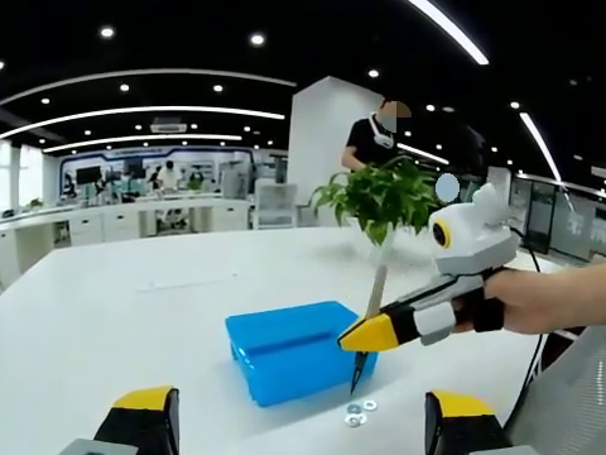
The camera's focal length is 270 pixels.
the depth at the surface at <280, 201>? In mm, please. 3126 mm
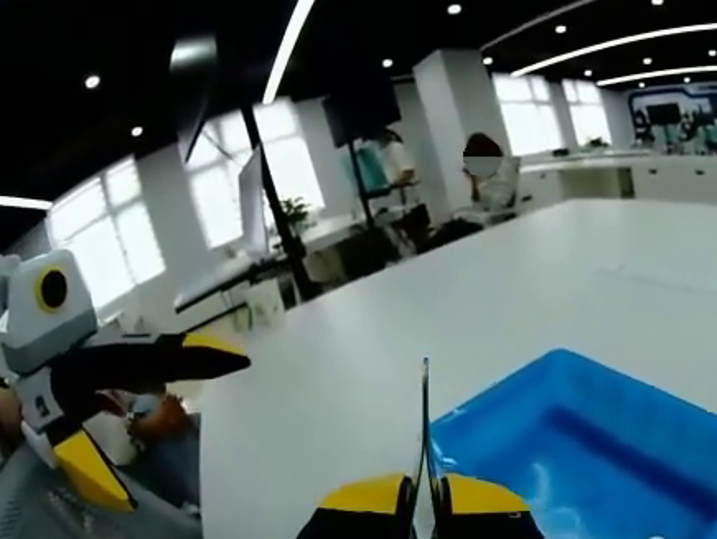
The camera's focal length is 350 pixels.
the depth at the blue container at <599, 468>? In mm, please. 148 mm
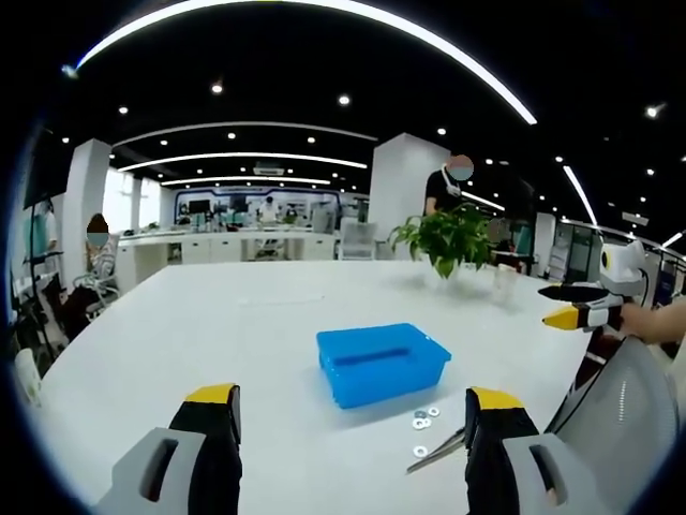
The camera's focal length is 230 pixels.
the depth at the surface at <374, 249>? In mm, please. 3187 mm
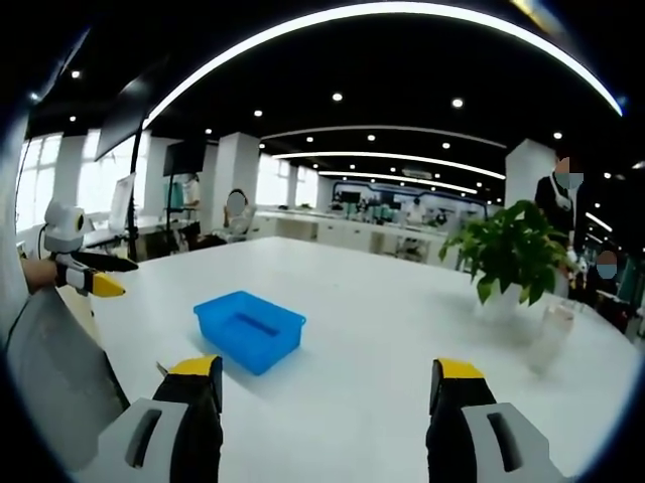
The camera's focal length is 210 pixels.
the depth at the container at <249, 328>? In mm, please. 364 mm
